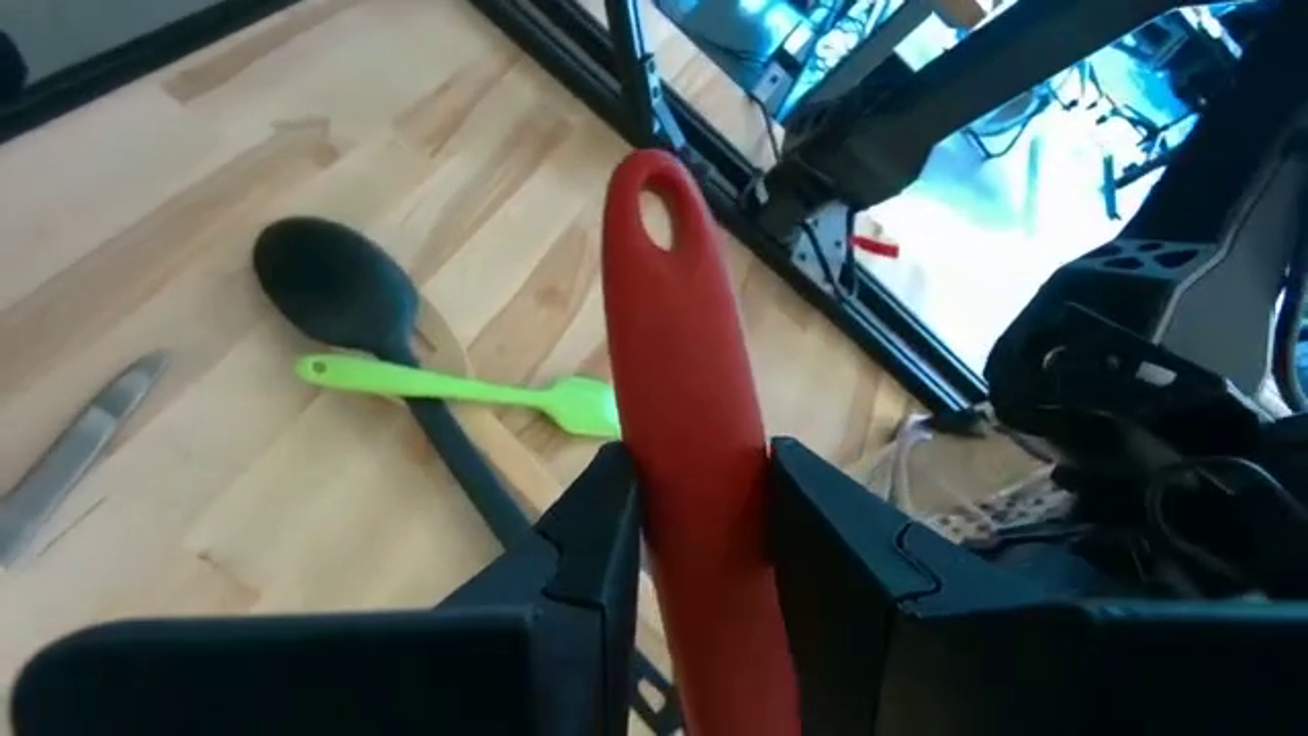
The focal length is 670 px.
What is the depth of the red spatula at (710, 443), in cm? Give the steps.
True size ≈ 1.9 cm
Edges: (636, 459), (762, 433)
Apparent size = √((762 - 636)² + (459 - 433)²) = 129 px
Distance from the camera = focal length · true size / apparent size = 670 · 1.9 / 129 = 9.9 cm
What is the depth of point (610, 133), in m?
0.561
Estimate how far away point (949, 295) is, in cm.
73.4
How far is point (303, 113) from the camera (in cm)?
41.5
